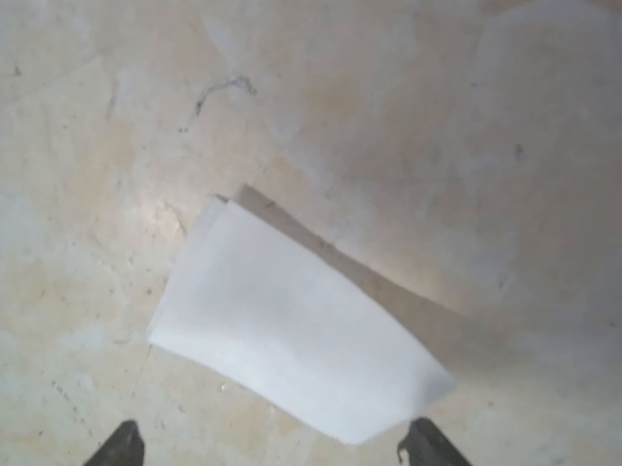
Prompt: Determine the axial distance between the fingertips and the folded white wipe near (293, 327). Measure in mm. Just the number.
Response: 28

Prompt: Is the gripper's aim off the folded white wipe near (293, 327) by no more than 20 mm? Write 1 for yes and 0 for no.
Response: 1

